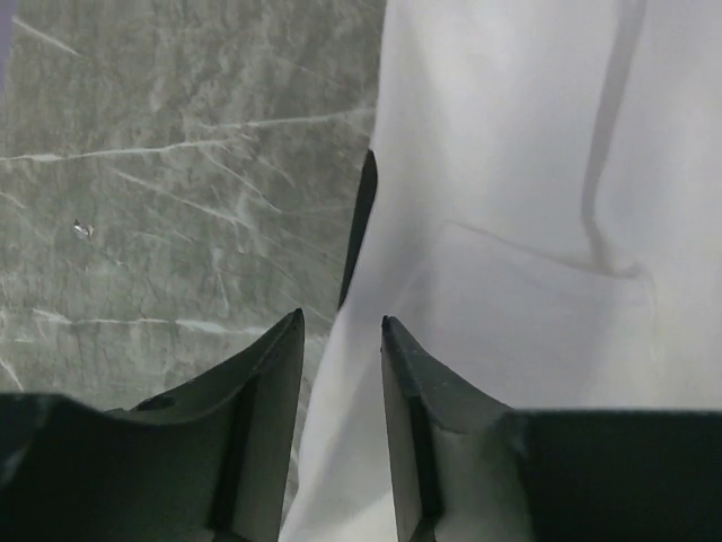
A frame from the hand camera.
d(the surface at <480, 86>, the surface at <625, 321>) - 11.6 cm
spatial distance the surface at <477, 120> to the surface at <491, 331> - 9.3 cm
viewer distance to the surface at <448, 259> - 19.7 cm
the surface at <625, 321> depth estimate - 17.6 cm
